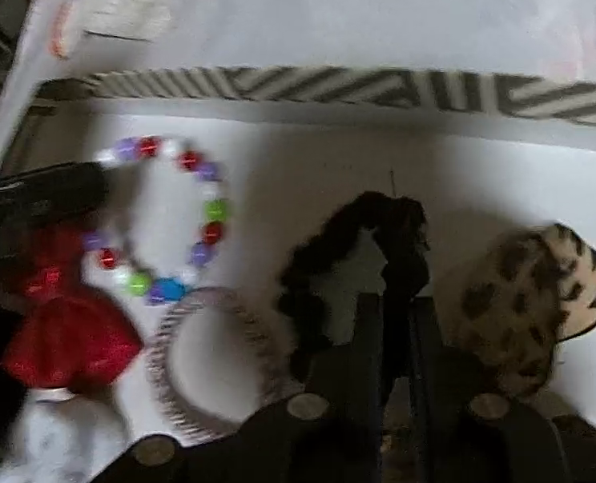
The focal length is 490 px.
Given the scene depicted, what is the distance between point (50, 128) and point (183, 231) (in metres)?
0.128

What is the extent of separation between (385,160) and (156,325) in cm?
11.3

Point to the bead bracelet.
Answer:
(213, 209)

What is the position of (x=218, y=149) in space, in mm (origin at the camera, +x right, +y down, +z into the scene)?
(-35, -39, 211)

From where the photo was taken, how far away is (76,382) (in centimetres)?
19.3

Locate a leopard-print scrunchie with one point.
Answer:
[522, 293]

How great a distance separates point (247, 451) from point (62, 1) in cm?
43.0

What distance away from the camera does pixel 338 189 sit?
0.585 ft

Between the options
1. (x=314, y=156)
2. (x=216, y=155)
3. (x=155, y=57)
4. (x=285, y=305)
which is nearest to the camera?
(x=285, y=305)

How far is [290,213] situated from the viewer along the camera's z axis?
184 millimetres

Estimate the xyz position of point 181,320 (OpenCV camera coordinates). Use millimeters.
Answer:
(-47, 32, 190)

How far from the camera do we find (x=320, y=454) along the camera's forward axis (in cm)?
7.3

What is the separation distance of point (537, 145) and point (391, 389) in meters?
0.094

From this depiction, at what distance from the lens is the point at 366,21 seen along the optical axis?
0.207 metres

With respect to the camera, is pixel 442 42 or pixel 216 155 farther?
pixel 216 155

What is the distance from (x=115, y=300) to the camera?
210 mm

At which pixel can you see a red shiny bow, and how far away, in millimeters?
(70,341), 193 millimeters

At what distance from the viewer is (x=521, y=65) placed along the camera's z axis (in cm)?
16.7

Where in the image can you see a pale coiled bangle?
(179, 317)

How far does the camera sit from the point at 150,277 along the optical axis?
204 millimetres

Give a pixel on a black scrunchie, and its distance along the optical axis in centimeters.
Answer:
(320,259), 16.2 centimeters

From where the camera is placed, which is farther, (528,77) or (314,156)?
(314,156)
